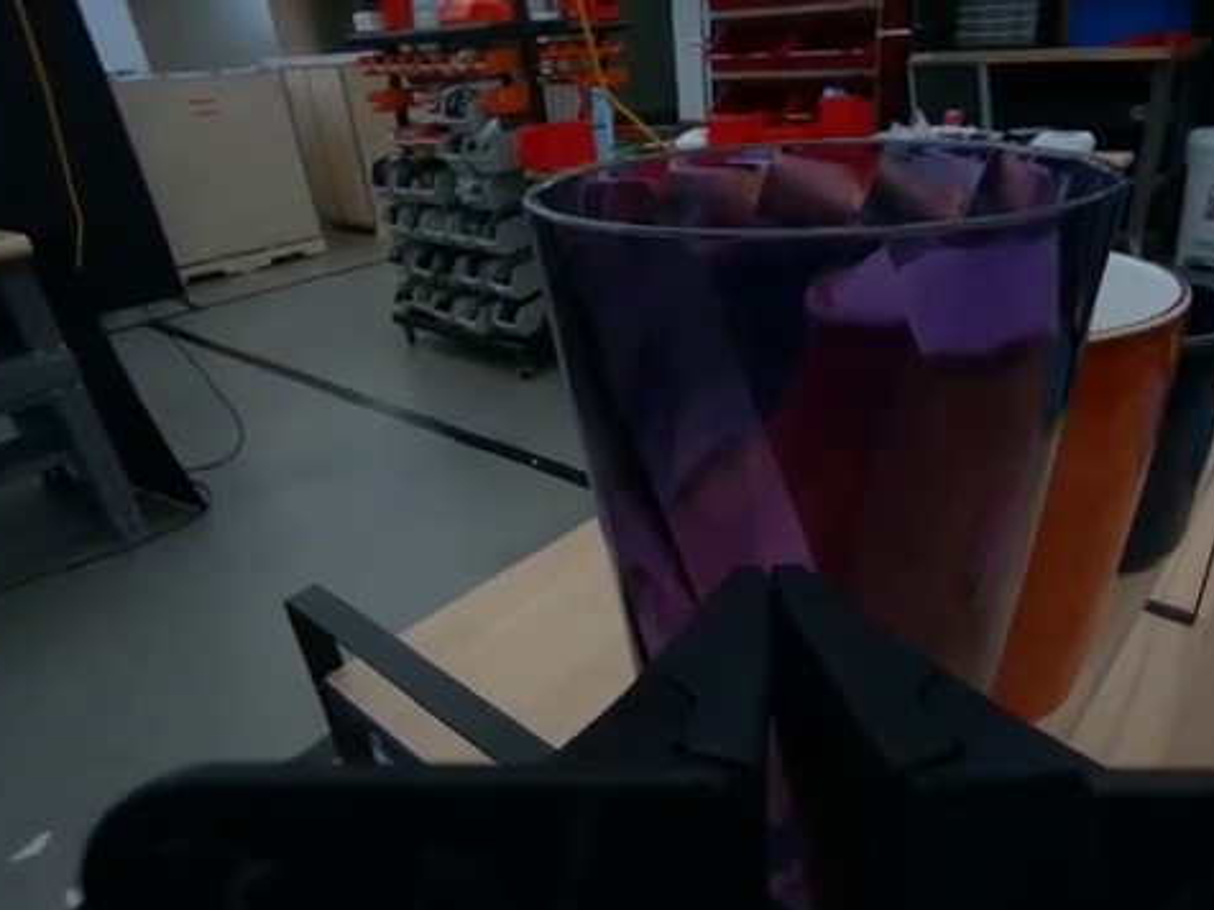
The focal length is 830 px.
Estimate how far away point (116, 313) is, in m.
3.807
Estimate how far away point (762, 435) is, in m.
0.109
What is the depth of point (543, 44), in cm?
286.0
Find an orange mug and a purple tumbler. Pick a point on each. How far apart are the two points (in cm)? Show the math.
Orange mug: at (1141, 315), depth ~ 18.6 cm
Purple tumbler: at (821, 295), depth ~ 9.9 cm
Offset in the image plane ~ 8.6 cm
Depth offset = 18.6 - 9.9 = 8.7 cm
Straight-line distance = sqrt(offset in the image plane**2 + depth offset**2) = sqrt(8.6**2 + 8.7**2) = 12.2 cm
